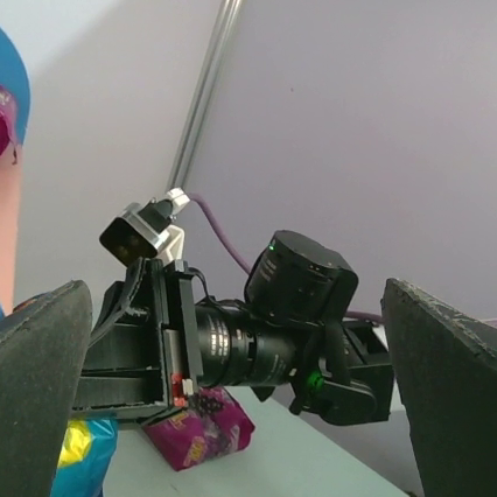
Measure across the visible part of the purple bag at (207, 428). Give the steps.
Actual size ≈ 14.5 cm
Endpoints: (164, 457), (240, 407)
Apparent size = √((240 − 164)² + (457 − 407)²) = 91 px
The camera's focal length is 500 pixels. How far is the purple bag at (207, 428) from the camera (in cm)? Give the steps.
Distance = focal length × actual size / apparent size = 500 × 14.5 / 91 = 79.7 cm
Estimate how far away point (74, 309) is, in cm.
13.5
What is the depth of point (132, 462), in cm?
72.0
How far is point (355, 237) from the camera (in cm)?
90.9
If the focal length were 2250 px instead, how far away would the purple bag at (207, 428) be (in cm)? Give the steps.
Distance = focal length × actual size / apparent size = 2250 × 14.5 / 91 = 358.5 cm
